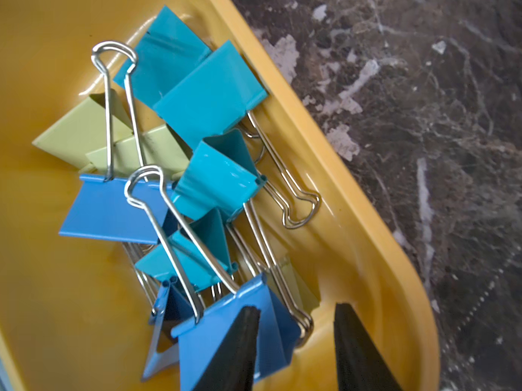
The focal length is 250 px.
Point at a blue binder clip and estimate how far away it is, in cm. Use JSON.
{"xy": [171, 50], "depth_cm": 14.6}
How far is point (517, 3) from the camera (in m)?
0.129
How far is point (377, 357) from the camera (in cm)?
6.9
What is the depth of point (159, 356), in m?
0.130
